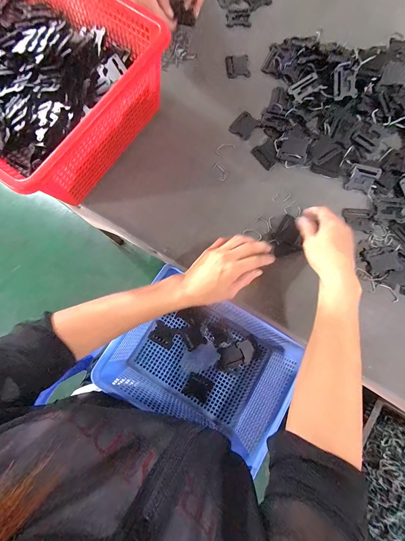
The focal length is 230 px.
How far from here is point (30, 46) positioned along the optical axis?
344 millimetres

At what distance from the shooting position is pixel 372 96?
42.6 cm

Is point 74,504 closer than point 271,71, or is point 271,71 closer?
point 74,504

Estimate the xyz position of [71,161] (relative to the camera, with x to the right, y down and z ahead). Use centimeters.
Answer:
(-18.0, -15.0, 31.8)

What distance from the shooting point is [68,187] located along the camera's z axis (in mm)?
351

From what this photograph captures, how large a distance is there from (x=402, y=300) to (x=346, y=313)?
19.7cm

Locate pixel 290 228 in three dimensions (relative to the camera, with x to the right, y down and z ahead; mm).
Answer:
(153, -73, 400)

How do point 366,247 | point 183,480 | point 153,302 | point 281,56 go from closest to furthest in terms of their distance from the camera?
point 183,480, point 153,302, point 366,247, point 281,56

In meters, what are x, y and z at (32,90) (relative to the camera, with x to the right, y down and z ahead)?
(-0.260, -0.275, 0.353)

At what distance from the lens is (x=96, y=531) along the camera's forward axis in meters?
0.15

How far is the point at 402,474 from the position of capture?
0.43 meters

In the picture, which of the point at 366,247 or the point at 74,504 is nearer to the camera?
the point at 74,504

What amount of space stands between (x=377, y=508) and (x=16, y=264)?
1.47 metres

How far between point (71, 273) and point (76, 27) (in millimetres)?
984

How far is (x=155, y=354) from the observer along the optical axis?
48.2 centimetres

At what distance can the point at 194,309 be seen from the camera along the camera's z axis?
0.50m

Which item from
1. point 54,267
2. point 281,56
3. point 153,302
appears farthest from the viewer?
point 54,267

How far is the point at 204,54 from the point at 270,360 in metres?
0.65

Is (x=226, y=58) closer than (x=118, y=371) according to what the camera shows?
No

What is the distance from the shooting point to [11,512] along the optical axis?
0.14 meters

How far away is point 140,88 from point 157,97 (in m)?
0.07

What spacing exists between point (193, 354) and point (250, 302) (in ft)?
0.61

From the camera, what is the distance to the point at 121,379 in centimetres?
41.2
